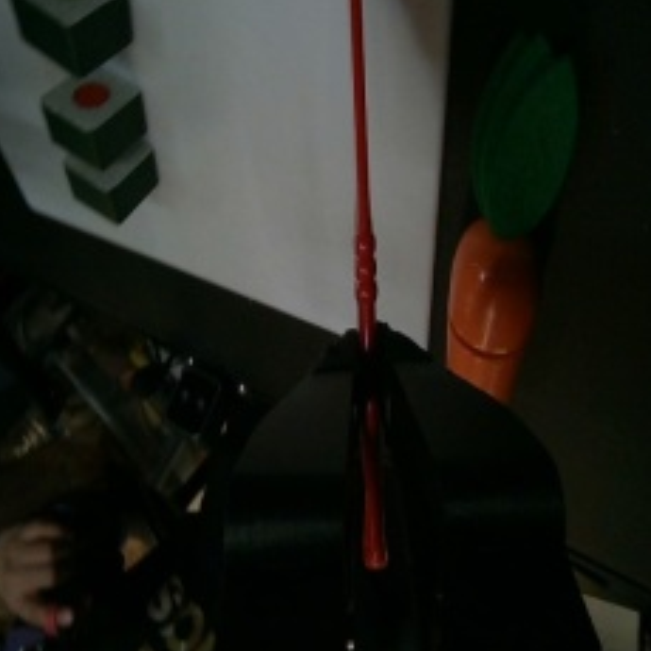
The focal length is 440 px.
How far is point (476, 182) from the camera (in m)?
0.161
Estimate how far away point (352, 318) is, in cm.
26.3
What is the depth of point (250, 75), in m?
0.202
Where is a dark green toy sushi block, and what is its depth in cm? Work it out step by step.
Pixel: (77, 18)
Edge pixels: (18, 21), (128, 21)
Size in pixels = 128 - 18 = 110 px
Actual size: about 5.0 cm
Depth = focal length * actual size / size in pixels = 440 * 5.0 / 110 = 20.0 cm
